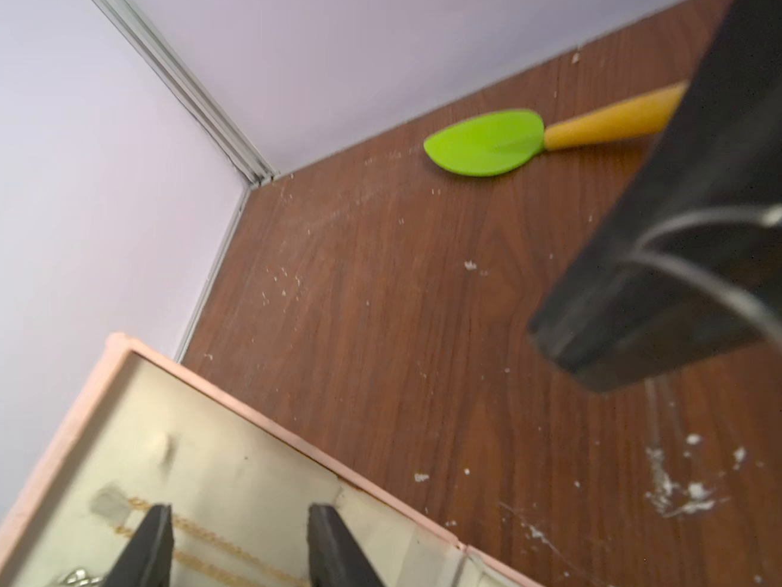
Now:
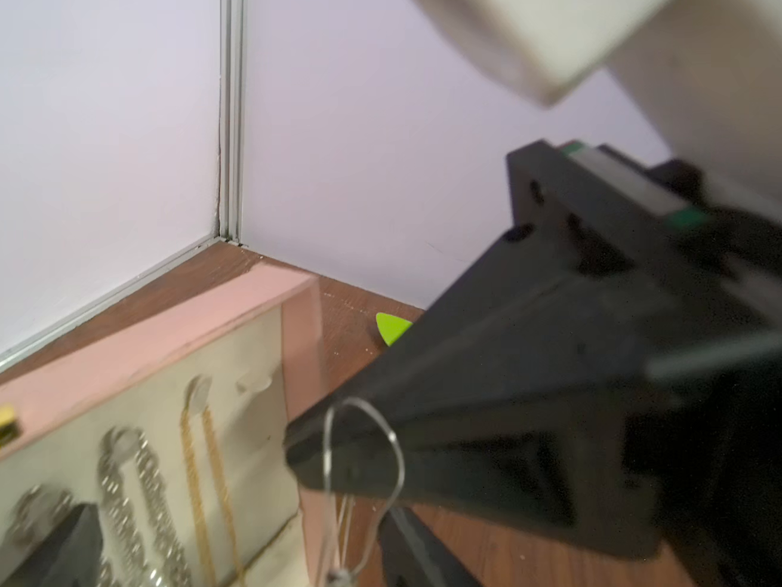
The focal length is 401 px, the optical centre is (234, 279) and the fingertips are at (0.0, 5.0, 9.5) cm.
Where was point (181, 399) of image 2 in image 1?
[97, 518]
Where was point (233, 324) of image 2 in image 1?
[82, 431]
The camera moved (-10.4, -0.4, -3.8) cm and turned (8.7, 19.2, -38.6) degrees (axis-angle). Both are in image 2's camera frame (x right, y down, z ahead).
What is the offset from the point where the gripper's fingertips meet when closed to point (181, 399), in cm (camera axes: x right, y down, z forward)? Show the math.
Match in image 1: (97, 518)
Lens distortion: small
With the camera's turn undone = (97, 518) rotated by (-8.7, -19.2, 38.6) degrees = (-308, 435)
Parallax in x = -308 − 181 = -489 px
Pixels from centre = -308 − 234 = -542 px
Depth = (focal length × move right − pixels from centre × move ahead) ÷ parallax = (401 × (-10.4) − (-542) × (-3.8)) ÷ (-489) = (-4170.4 − 2059.6) ÷ (-489) = -6230 ÷ (-489) = 12.7 cm
Right of the camera ≈ -1.7 cm
Down from the camera ≈ 3.5 cm
Offset = (right, down, depth) − fingertips = (-1.7, 3.5, 12.7) − (0.0, 5.0, 9.5) = (-1.7, -1.5, 3.2) cm
Between the fingers? no
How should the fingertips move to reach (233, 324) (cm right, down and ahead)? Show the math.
Match in image 1: (82, 431)
Lens distortion: small
With the camera's turn undone = (82, 431) rotated by (-8.7, -19.2, 38.6) degrees = (-223, 323)
Parallax in x = -223 − 233 = -456 px
Pixels from centre = -223 − 234 = -457 px
Depth = (focal length × move right − pixels from centre × move ahead) ÷ parallax = (401 × (-10.4) − (-457) × (-3.8)) ÷ (-456) = (-4170.4 − 1736.6) ÷ (-456) = -5907 ÷ (-456) = 13.0 cm
Right of the camera ≈ 0.0 cm
Down from the camera ≈ 1.3 cm
Offset = (right, down, depth) − fingertips = (0.0, 1.3, 13.0) − (0.0, 5.0, 9.5) = (0.0, -3.7, 3.5) cm
Between the fingers? no
